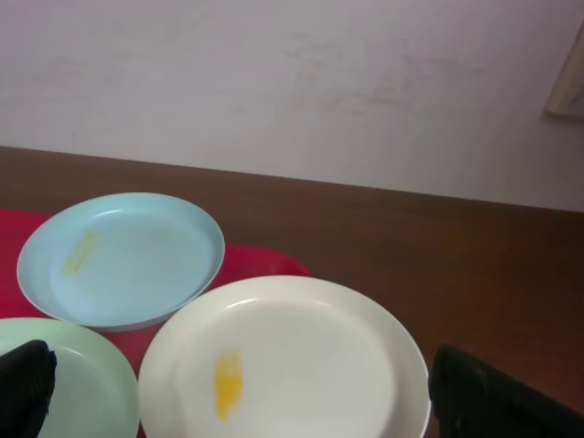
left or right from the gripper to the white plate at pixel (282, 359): right
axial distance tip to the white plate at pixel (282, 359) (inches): 5.7
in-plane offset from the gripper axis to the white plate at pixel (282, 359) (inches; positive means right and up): [1.2, -5.6]
